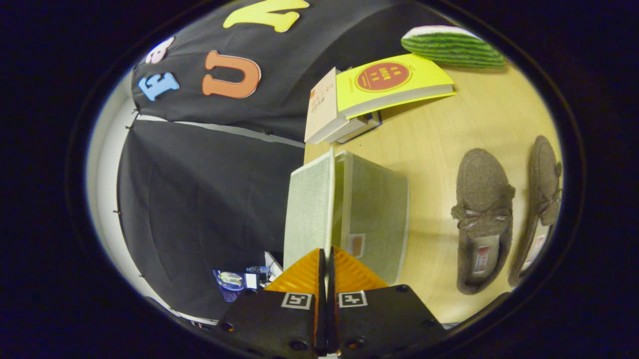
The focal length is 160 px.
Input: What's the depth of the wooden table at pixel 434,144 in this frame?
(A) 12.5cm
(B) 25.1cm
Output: B
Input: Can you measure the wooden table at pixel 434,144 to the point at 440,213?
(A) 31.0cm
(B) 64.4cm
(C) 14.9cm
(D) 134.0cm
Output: C
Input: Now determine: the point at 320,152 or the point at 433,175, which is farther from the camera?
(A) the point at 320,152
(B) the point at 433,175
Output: A
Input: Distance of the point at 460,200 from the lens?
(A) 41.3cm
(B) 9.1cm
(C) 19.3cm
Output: C
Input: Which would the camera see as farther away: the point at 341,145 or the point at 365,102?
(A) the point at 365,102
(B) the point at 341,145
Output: B
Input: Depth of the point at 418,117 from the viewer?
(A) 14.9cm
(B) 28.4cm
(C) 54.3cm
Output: B
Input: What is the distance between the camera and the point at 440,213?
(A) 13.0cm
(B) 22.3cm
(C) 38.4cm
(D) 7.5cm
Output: B
